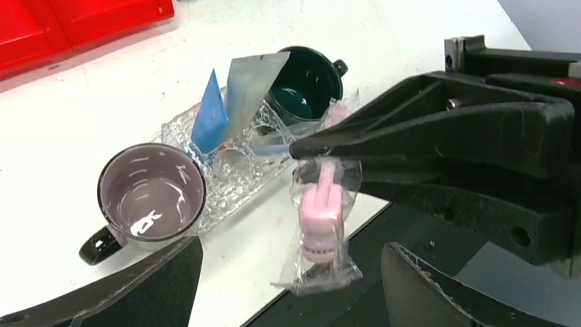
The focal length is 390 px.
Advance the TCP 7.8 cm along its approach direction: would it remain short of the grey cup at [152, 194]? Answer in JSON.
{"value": true}
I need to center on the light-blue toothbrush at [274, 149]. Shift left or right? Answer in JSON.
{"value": "left"}
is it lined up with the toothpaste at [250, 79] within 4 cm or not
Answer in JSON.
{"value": false}
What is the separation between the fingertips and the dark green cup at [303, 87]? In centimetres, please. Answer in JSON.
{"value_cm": 37.3}
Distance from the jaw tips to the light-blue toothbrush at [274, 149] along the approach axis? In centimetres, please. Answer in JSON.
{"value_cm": 20.7}
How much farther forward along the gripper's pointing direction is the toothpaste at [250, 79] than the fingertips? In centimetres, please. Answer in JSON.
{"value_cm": 20.5}
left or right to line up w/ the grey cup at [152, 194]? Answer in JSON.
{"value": "left"}
